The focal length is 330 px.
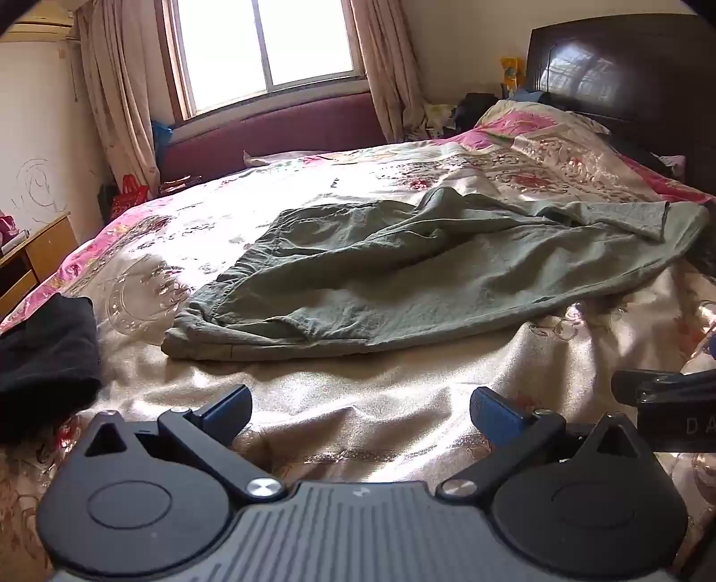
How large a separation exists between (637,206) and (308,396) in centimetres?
58.8

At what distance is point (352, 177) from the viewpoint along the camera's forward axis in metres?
0.798

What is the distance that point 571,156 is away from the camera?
0.653 m

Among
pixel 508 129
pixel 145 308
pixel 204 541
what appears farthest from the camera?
pixel 508 129

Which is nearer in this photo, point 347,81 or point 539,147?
point 539,147

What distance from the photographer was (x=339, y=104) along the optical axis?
1903 mm

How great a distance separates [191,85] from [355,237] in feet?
8.192

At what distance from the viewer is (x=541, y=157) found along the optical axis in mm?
726

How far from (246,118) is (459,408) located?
2397mm

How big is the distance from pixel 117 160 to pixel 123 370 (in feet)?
7.794

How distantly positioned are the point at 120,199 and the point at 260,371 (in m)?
2.457

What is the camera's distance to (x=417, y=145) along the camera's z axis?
117.4 cm

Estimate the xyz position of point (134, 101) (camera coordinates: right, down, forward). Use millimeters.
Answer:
(-1607, -1495, 1597)

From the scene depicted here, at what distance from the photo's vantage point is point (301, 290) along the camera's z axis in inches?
13.30

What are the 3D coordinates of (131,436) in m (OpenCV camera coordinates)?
(-0.060, 0.032, 0.067)

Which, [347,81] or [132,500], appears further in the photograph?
[347,81]

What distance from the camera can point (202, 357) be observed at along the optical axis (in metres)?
0.277

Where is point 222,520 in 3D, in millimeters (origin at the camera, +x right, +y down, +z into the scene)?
(-25, 38, 48)

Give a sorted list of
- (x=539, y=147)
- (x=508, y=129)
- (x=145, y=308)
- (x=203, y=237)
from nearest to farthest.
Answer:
(x=145, y=308) < (x=203, y=237) < (x=539, y=147) < (x=508, y=129)

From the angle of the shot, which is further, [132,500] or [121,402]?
[121,402]

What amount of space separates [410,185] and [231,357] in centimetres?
58.3

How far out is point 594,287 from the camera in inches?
11.04

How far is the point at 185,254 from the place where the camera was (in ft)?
1.738
